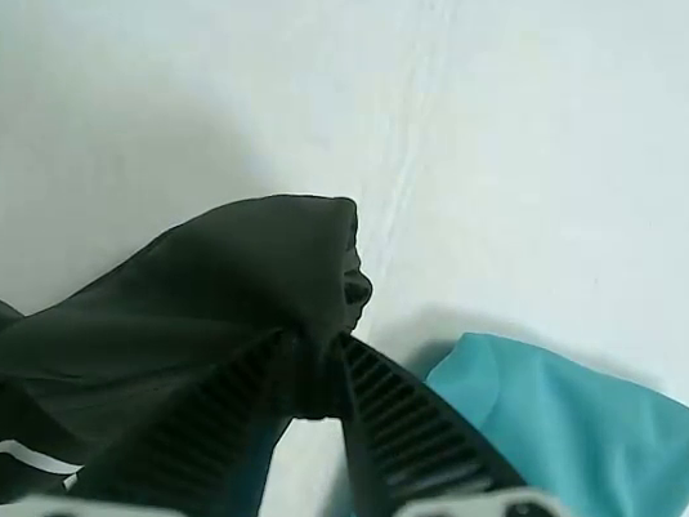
depth reading for the spot at (187, 44)	9.7 inches
the spot at (286, 74) camera depth	10.0 inches
the spot at (672, 212) range from camera	11.4 inches
viewer distance to the spot at (204, 155)	9.7 inches
depth of the spot at (484, 214)	10.6 inches
the spot at (393, 133) camera distance	10.4 inches
the spot at (138, 230) distance from viewpoint	9.4 inches
the spot at (286, 74) to the spot at (187, 44) dist	1.7 inches
